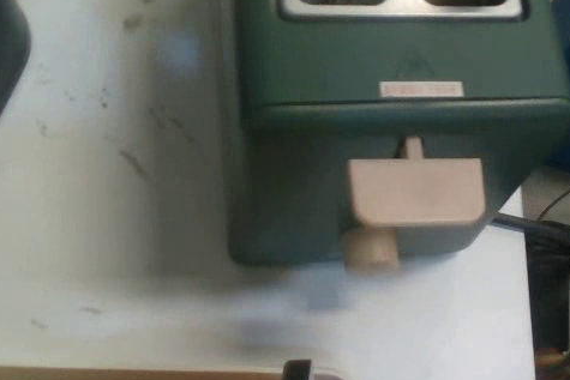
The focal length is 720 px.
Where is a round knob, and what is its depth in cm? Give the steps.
Location: (371, 248)
Endpoints: (343, 250), (396, 244)
Apparent size = √((396 − 343)² + (250 − 244)²) = 53 px
Real size ≈ 2.6 cm
Depth = focal length × real size ÷ apparent size = 720 × 2.6 ÷ 53 = 35.3 cm
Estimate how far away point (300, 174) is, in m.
0.286
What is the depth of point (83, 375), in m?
0.347
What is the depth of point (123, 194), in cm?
39.2
